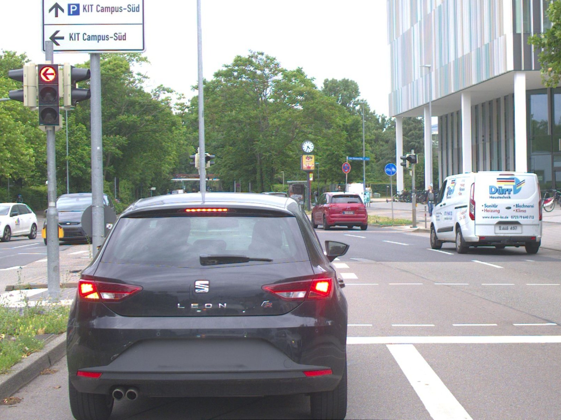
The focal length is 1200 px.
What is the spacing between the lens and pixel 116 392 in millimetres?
6911

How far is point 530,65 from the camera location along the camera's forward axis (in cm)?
7003

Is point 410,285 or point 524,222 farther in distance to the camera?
point 524,222

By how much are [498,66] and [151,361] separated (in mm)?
70521

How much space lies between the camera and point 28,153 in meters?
78.5

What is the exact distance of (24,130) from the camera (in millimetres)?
79264

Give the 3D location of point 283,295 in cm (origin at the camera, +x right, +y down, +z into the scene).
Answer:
(2, 48, 686)

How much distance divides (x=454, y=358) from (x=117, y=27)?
11.4 meters

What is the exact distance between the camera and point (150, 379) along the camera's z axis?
6787 millimetres

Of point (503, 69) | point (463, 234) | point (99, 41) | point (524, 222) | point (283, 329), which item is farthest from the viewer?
point (503, 69)

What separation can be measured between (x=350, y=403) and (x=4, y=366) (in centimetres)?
293

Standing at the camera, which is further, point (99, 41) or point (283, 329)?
point (99, 41)

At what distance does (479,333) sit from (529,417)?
4364mm

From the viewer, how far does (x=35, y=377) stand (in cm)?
902

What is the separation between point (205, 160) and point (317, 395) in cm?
4360

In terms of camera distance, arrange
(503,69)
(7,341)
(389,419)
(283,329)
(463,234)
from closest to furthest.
(283,329)
(389,419)
(7,341)
(463,234)
(503,69)

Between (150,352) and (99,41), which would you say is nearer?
(150,352)

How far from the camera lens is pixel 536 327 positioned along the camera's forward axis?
504 inches

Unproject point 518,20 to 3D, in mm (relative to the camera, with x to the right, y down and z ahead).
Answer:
(13878, -10998, 69851)

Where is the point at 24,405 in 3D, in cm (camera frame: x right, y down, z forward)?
(-176, 133, 826)

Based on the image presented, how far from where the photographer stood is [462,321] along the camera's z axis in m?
13.5

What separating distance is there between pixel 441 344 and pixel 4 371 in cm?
436

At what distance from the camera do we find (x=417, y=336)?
12025mm
